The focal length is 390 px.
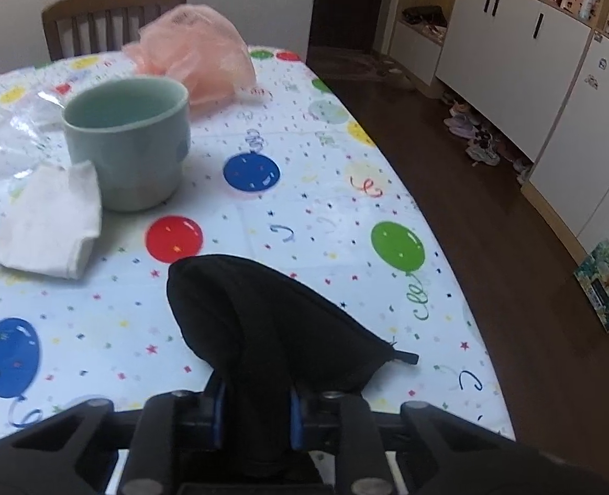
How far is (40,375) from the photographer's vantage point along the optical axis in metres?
0.160

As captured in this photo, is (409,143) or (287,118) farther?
(409,143)

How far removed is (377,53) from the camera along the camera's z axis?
2.693m

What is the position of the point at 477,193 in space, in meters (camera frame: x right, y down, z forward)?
(0.805, -0.261, 1.679)

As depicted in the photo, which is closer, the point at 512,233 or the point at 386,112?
the point at 512,233

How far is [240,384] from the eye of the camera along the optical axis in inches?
4.86

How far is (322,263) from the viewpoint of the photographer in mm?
243

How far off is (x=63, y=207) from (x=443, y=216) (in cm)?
147.9

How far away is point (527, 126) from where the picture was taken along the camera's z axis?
65.15 inches

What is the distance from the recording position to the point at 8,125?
12.40 inches

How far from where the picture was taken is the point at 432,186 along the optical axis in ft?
5.400

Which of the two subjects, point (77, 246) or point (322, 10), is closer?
point (77, 246)

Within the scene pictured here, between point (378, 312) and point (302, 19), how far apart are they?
1.203m

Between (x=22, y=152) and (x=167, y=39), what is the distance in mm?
169

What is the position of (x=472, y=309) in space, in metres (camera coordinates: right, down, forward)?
(0.559, 0.191, 1.201)

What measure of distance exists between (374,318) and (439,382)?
0.173 feet

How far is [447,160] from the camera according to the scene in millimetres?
1838

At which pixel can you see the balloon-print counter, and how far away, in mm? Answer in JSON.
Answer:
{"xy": [310, 201], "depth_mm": 284}
